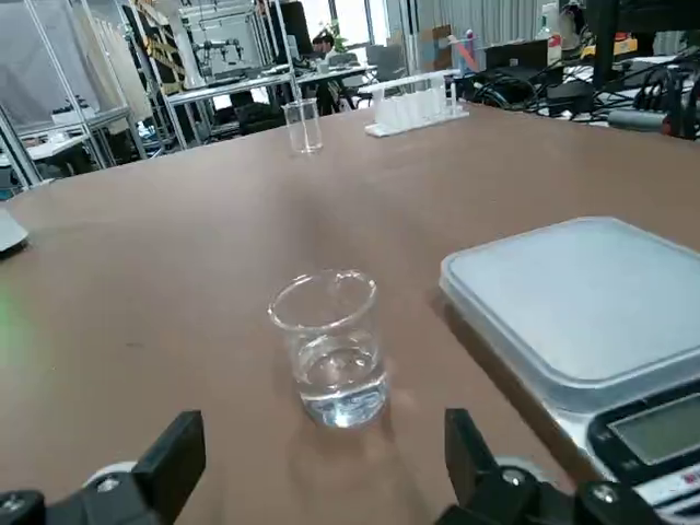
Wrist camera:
For the fingers to line up with the balance located at (584, 303), the hand should shift 0.139 m right.
Viewed through the wrist-mounted camera, the balance located at (584, 303) is displaced vertically from the gripper's boresight by 0.023 m up.
